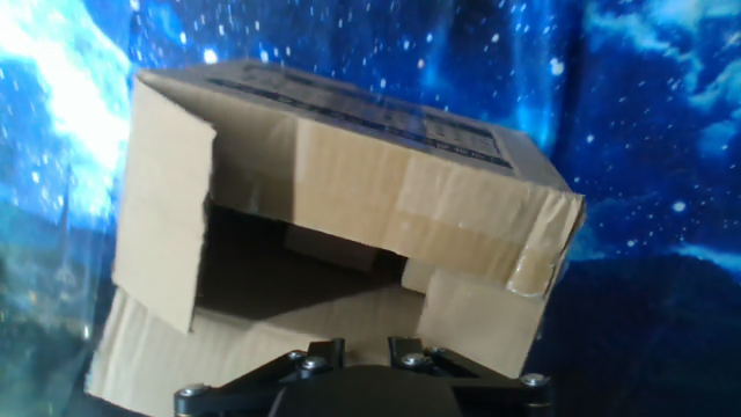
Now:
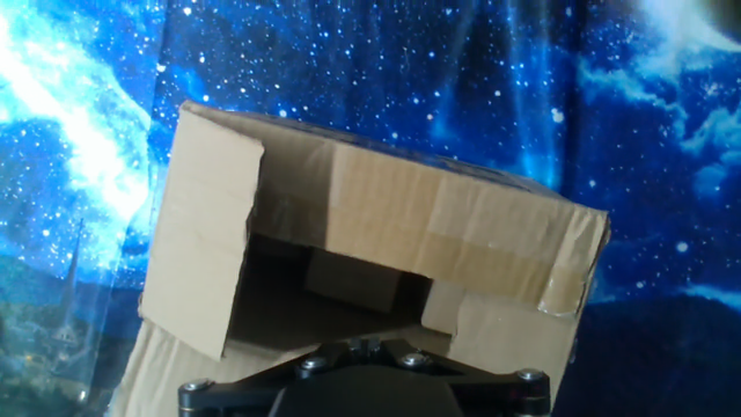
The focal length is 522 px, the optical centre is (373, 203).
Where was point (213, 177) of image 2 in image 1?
[169, 155]
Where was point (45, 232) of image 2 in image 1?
[35, 176]
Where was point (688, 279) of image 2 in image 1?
[681, 239]
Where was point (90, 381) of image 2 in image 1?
[92, 320]
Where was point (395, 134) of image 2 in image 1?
[383, 82]
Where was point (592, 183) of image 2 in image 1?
[589, 139]
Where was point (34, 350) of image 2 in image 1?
[37, 289]
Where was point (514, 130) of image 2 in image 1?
[510, 80]
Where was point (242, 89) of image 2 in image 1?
[221, 28]
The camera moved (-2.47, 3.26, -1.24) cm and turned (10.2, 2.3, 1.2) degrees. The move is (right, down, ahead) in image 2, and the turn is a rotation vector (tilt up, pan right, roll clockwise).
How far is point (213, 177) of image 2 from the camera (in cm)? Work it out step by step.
Match in image 1: (169, 155)
Lens distortion: small
With the camera's turn undone = (169, 155) rotated by (-10.2, -2.3, -1.2) degrees = (144, 253)
Disparity in y = 253 - 177 = 76 px
Pixels from centre = 253 - 203 = 50 px
Depth = (focal length × move down - pixels from centre × move ahead) / disparity = (522 × 3.26 - 50 × (-1.24)) / 76 = (1701.72 - (-62)) / 76 = 1763.72 / 76 = 23.2 cm
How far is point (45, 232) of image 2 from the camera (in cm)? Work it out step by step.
Match in image 1: (35, 176)
Lens distortion: small
With the camera's turn undone = (35, 176) rotated by (-10.2, -2.3, -1.2) degrees = (2, 277)
Disparity in y = 277 - 232 = 45 px
Pixels from centre = 277 - 203 = 74 px
Depth = (focal length × move down - pixels from centre × move ahead) / disparity = (522 × 3.26 - 74 × (-1.24)) / 45 = (1701.72 - (-91.76)) / 45 = 1793.48 / 45 = 39.9 cm
